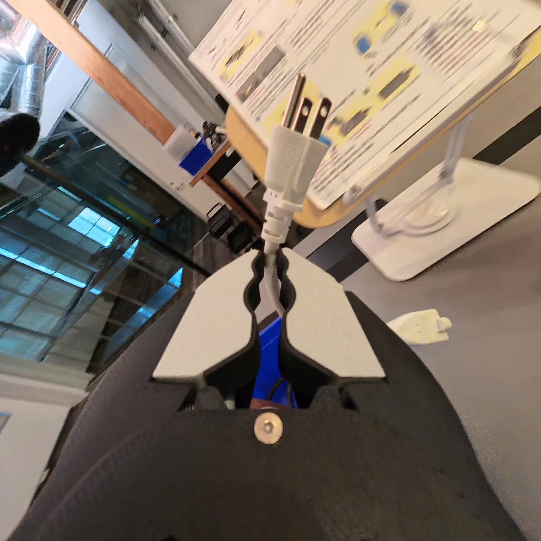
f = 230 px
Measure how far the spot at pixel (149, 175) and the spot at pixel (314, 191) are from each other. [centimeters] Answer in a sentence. The straight-line distance between the spot at pixel (149, 175) and the spot at pixel (314, 191) is 402 centimeters.
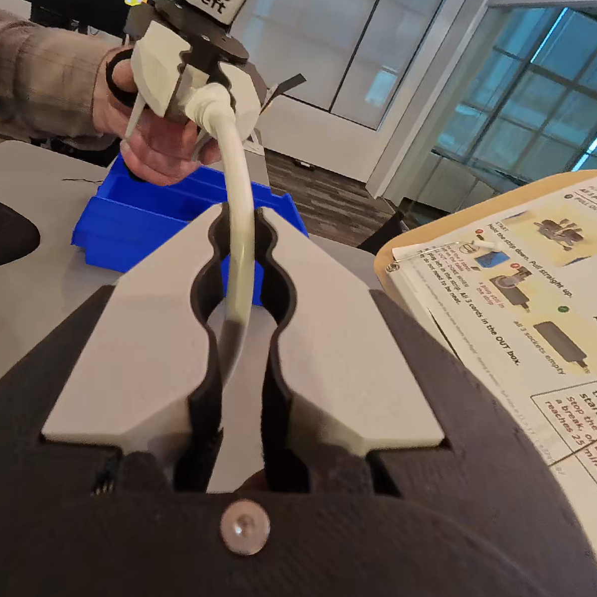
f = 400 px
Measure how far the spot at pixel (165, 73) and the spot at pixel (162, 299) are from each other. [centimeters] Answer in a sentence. The straight-line distance between the spot at pixel (165, 73) and the spot at pixel (162, 299) is 15 centimeters.
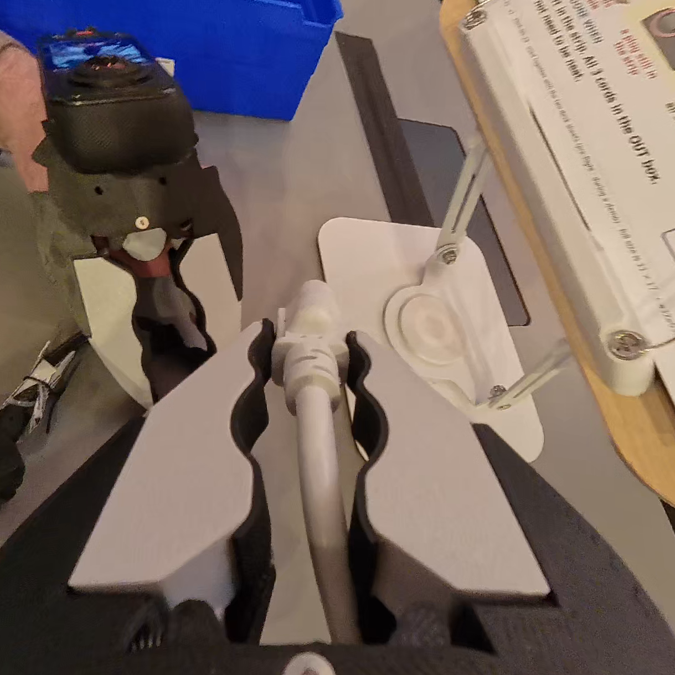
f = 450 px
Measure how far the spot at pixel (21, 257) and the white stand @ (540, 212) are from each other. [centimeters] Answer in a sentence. The straight-line distance between the spot at pixel (21, 257) and the white stand @ (540, 212) is 31 centimeters.
